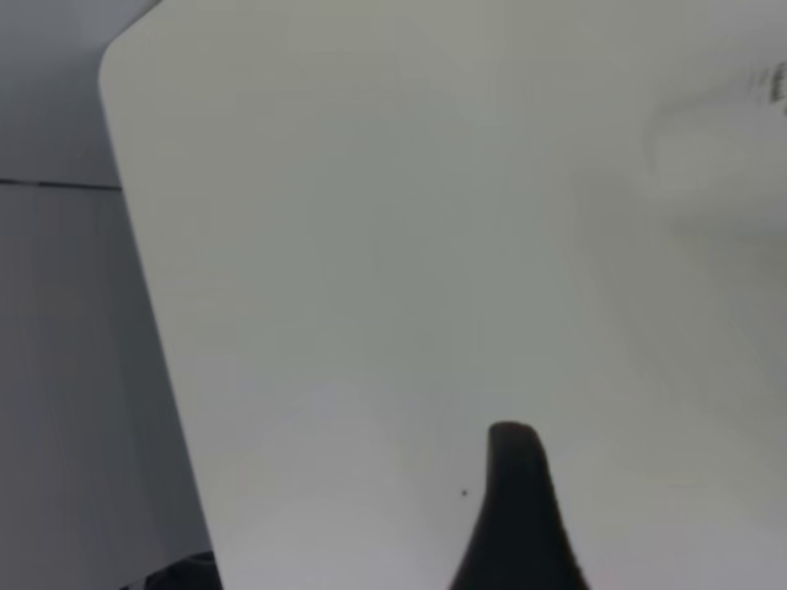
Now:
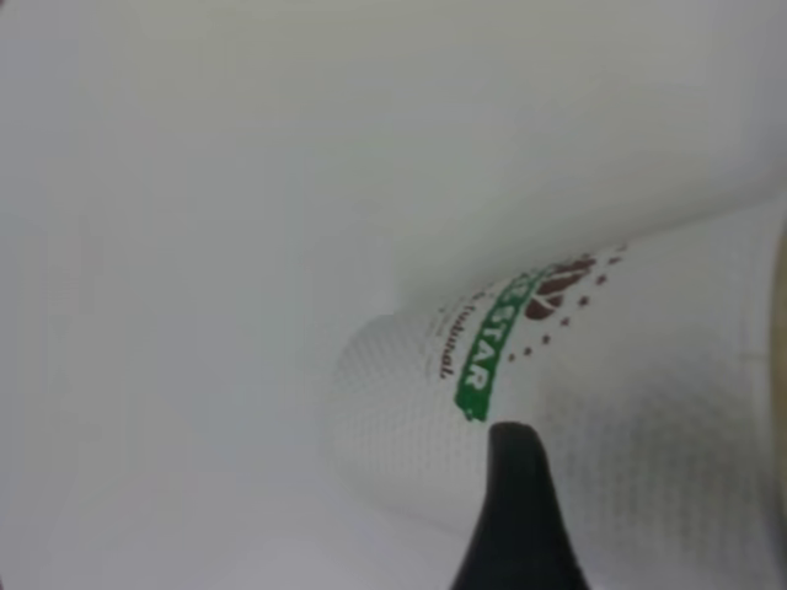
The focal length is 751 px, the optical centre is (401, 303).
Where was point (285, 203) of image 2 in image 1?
[545, 67]
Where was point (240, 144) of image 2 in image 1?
[507, 25]
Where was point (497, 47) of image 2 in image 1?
out of view
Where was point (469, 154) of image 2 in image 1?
[711, 24]
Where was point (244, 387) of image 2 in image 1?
[488, 211]
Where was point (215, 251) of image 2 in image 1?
[473, 108]
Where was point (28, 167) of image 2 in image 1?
[286, 52]
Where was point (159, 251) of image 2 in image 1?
[416, 112]
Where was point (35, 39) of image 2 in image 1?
out of view
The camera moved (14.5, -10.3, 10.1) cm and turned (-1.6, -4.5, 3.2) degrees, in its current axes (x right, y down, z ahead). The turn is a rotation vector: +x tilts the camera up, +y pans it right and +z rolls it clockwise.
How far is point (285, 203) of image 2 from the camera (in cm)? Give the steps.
In image 1: (545, 67)
Lens distortion: small
Corrected for the turn = (545, 67) rotated by (1.6, 4.5, -3.2) degrees = (594, 30)
Disparity in x = 594 - 285 = 309 px
Pixels from centre = 594 - 401 = 193 px
Depth = (focal length * move right - pixels from centre * move ahead) / disparity = (751 * 14.5 - 193 * 10.1) / 309 = (10889.5 - 1949.3) / 309 = 8940.2 / 309 = 28.9 cm
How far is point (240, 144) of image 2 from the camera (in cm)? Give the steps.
In image 1: (507, 25)
Lens distortion: small
Corrected for the turn = (507, 25) rotated by (1.6, 4.5, -3.2) degrees = (553, -10)
Disparity in x = 553 - 240 = 313 px
Pixels from centre = 553 - 401 = 152 px
Depth = (focal length * move right - pixels from centre * move ahead) / disparity = (751 * 14.5 - 152 * 10.1) / 313 = (10889.5 - 1535.2) / 313 = 9354.3 / 313 = 29.9 cm
